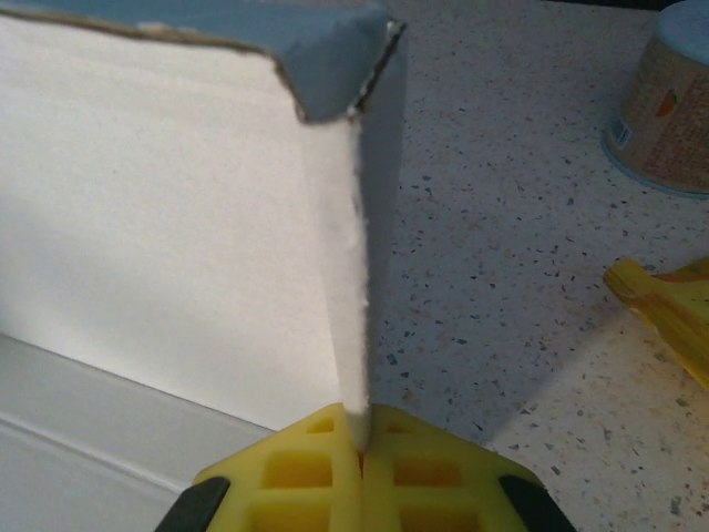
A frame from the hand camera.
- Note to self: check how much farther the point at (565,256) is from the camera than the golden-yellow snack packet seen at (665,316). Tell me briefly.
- Estimated 52mm.
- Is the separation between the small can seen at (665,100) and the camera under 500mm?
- yep
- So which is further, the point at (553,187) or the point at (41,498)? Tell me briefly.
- My answer is the point at (553,187).
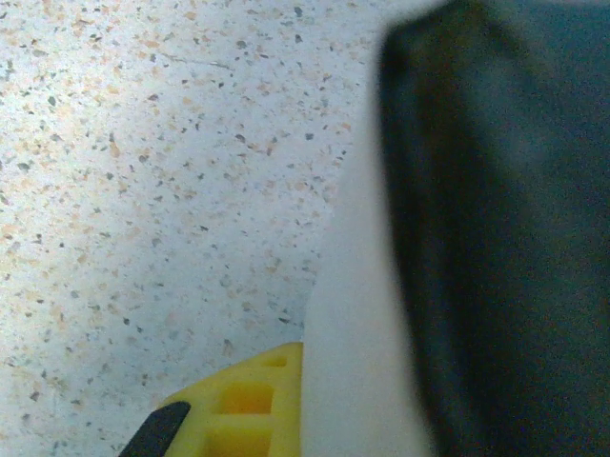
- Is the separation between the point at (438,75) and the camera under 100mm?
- nope
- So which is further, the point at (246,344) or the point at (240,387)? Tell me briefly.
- My answer is the point at (246,344).
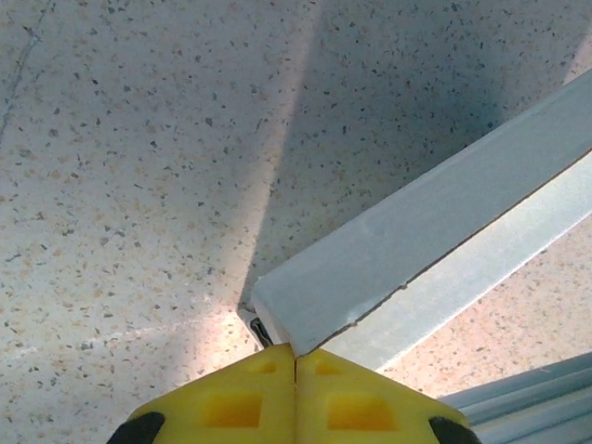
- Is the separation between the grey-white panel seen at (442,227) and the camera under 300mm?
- yep
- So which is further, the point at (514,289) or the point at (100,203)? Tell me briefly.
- My answer is the point at (514,289).
